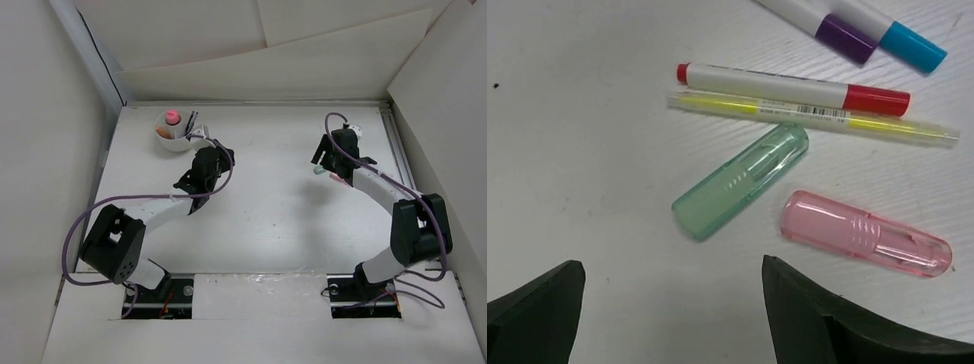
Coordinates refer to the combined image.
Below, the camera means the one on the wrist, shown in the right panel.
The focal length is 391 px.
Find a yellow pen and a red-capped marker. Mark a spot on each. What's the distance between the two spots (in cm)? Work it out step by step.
Yellow pen: at (812, 117), depth ≈ 21.1 cm
Red-capped marker: at (793, 87), depth ≈ 20.8 cm
Offset in the image plane ≈ 1.9 cm
Depth offset = 21.1 - 20.8 = 0.3 cm
Total distance = √(offset in the image plane² + depth offset²) = √(1.9² + 0.3²) = 1.9 cm
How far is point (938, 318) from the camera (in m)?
0.205
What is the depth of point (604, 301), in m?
0.253
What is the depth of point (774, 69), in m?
0.215
